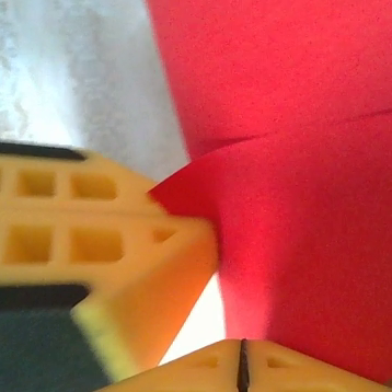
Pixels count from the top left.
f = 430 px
Is the paper seen at column 387, row 149 to the gripper's left or to its right? right
How far is the paper seen at column 387, row 149 from me, looking through this camera, in cm? Leave out the unit. 6.3
Up-down offset from the TCP line to the paper seen at column 387, row 149, per the wrist camera, in cm? Leave out the unit. Use signs: + is down. -5.1
